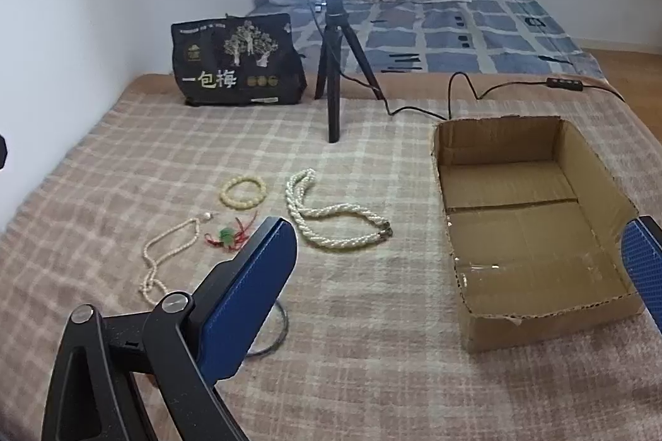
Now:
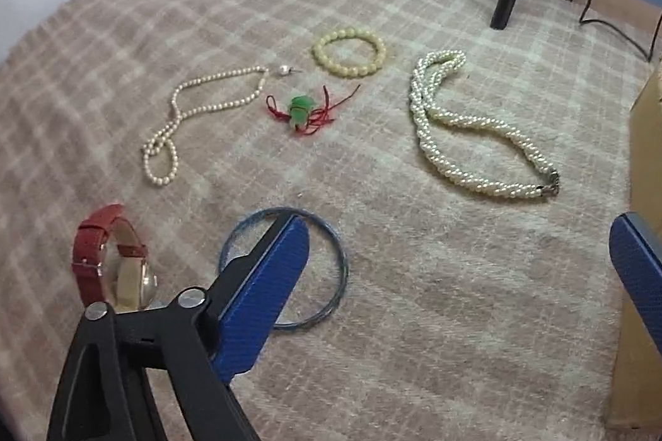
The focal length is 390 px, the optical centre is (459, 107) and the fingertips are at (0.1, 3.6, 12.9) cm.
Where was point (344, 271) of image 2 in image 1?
[285, 312]
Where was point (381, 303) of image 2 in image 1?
[310, 321]
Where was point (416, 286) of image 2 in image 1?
[325, 306]
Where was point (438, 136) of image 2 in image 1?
[312, 225]
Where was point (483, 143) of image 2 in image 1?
[340, 220]
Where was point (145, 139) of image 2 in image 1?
[139, 283]
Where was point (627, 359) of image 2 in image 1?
[461, 310]
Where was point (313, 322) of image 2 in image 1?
[277, 344]
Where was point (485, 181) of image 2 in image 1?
[345, 240]
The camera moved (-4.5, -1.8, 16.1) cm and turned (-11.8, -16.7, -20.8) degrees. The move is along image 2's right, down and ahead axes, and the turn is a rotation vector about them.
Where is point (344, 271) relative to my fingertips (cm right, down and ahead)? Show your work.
In image 1: (285, 312)
Lens distortion: too large to triangulate
Depth by eye ≈ 17.8 cm
Right of the camera ≈ -5.8 cm
Down from the camera ≈ 8.3 cm
Offset = (right, down, depth) - fingertips = (-5.8, 8.3, 17.8) - (0.1, 3.6, 12.9) = (-5.9, 4.7, 4.9) cm
Would closing now pinch that exact spot? no
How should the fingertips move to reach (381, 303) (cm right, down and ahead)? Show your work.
In image 1: (310, 321)
Lens distortion: too large to triangulate
Depth by eye ≈ 17.1 cm
Right of the camera ≈ -3.8 cm
Down from the camera ≈ 9.7 cm
Offset = (right, down, depth) - fingertips = (-3.8, 9.7, 17.1) - (0.1, 3.6, 12.9) = (-3.9, 6.1, 4.2) cm
Would closing now pinch that exact spot? no
